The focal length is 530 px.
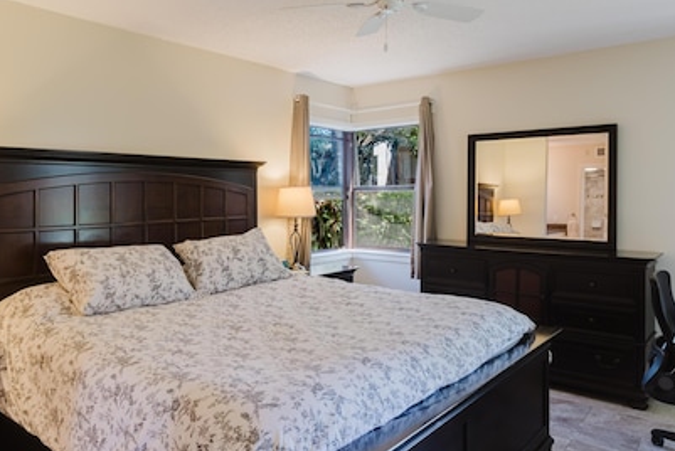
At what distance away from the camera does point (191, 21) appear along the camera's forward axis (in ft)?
11.5

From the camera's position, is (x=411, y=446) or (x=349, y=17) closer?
(x=411, y=446)

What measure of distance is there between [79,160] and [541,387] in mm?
3017

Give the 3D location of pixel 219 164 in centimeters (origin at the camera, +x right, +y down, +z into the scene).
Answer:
(-92, -47, 410)

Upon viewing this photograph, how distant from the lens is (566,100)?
450cm

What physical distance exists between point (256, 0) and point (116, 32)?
3.64ft

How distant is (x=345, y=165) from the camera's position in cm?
579

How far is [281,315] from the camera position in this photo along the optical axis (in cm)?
275

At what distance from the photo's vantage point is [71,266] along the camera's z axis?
2.83m

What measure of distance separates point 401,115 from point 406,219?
1046 mm

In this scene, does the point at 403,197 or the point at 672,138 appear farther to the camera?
the point at 403,197

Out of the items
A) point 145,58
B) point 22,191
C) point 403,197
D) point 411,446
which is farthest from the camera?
point 403,197

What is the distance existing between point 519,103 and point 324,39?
6.10ft

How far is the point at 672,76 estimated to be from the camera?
4.05 meters

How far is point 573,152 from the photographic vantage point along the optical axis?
14.5 ft

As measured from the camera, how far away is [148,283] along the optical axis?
2.96 meters

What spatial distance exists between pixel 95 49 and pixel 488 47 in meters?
2.88

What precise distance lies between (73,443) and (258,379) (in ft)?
2.64

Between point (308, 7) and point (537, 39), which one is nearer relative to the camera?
point (308, 7)

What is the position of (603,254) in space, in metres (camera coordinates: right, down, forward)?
(1.97, 0.22, 4.07)

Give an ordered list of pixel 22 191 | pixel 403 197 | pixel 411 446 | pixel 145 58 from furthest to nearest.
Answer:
pixel 403 197 > pixel 145 58 > pixel 22 191 > pixel 411 446

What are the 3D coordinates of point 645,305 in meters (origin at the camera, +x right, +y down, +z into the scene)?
(2.12, 0.56, 3.78)

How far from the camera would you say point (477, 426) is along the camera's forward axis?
7.22 ft
